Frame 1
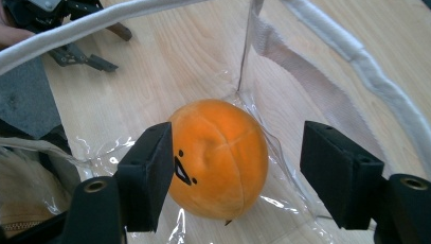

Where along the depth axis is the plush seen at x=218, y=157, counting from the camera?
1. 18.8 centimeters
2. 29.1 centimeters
1
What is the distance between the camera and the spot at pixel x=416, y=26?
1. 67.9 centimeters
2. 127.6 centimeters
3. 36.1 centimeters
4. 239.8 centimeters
3
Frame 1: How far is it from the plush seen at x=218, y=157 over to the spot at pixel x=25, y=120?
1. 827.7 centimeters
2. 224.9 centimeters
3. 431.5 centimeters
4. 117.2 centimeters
4
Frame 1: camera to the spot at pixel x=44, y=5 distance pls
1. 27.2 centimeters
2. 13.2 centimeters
1
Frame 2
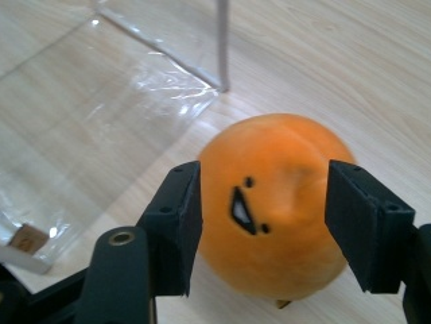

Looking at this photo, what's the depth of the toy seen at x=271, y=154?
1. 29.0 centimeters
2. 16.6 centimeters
2
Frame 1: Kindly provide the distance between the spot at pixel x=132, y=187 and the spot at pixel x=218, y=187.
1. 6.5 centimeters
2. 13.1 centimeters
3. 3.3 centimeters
2
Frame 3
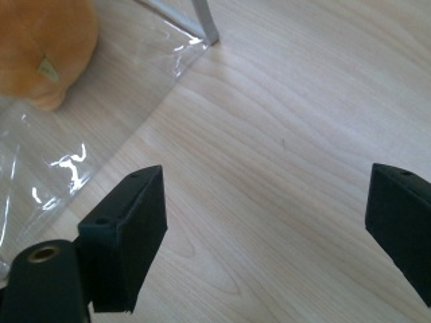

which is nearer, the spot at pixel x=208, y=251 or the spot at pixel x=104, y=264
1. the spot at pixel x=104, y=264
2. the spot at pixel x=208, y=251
1
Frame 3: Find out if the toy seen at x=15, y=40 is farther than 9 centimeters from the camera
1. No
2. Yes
2
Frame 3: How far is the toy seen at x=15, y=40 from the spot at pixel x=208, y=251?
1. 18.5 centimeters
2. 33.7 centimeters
1
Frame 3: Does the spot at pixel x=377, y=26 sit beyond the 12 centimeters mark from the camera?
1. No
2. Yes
2
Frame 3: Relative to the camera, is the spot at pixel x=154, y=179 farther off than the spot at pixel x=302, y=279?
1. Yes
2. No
2
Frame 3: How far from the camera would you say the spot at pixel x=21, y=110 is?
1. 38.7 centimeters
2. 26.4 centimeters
2
